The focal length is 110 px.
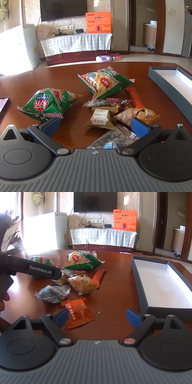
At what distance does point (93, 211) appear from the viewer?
1.949 m

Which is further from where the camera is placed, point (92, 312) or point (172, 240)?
point (172, 240)

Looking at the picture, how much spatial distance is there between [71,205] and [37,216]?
0.849m

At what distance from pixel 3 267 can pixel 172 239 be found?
4091 mm

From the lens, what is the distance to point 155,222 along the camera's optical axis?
1749 mm

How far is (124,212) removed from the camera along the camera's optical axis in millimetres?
1487

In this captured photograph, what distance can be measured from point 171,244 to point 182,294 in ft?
12.323

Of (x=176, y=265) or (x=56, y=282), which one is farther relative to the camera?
(x=176, y=265)

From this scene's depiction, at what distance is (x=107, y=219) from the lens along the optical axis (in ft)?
6.564

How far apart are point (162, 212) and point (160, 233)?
0.785 m

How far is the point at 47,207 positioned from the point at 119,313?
116.35 inches

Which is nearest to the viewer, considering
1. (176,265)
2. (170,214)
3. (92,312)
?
(92,312)

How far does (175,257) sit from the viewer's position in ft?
7.510

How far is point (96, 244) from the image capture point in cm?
196.1

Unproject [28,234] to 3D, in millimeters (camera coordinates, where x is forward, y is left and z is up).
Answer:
(1814, 1436, 1119)

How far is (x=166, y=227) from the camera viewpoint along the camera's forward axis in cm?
264.2

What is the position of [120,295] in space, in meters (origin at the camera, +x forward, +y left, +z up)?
(0.283, -0.062, -0.019)

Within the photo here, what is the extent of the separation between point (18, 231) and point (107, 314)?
144.8cm

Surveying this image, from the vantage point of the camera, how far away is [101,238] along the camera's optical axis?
6.126ft

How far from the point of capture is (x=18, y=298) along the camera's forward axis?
0.866ft

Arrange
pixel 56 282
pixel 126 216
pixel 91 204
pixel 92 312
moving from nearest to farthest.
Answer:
pixel 92 312, pixel 56 282, pixel 126 216, pixel 91 204

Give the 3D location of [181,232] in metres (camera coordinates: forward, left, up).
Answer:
(2.157, -2.465, 1.569)

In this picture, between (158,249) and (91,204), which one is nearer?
(91,204)
